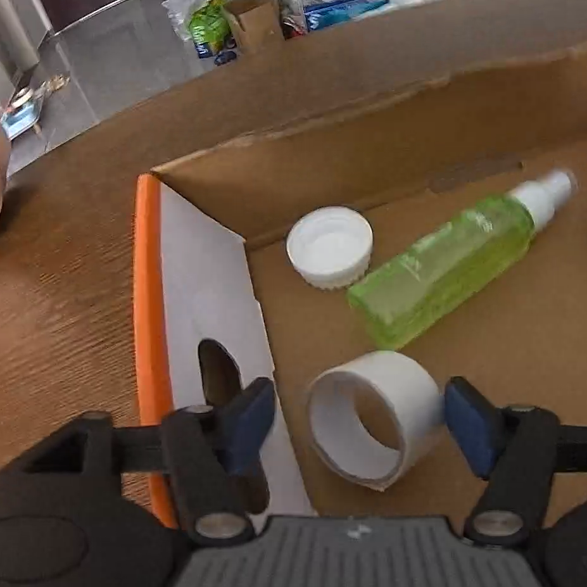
(1) If x-coordinates increased from the right edge toward the left edge, would the white lid have a lower x-coordinate than the green spray bottle at pixel (446, 260)?
Solution: No
(2) In a swap of the white lid and the green spray bottle at pixel (446, 260), is the green spray bottle at pixel (446, 260)'s trip across the image toward the left or right?
Solution: Left
